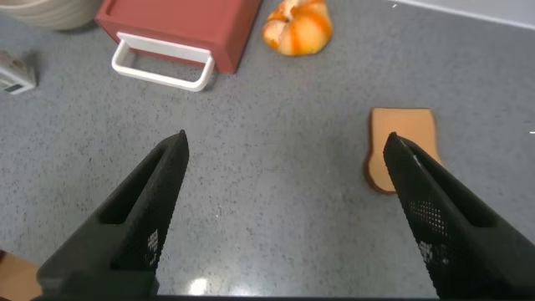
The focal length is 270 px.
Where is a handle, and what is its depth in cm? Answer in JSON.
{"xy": [156, 46], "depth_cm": 39.4}
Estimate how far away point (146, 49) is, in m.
0.41
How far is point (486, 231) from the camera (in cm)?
7.4
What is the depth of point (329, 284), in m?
0.33
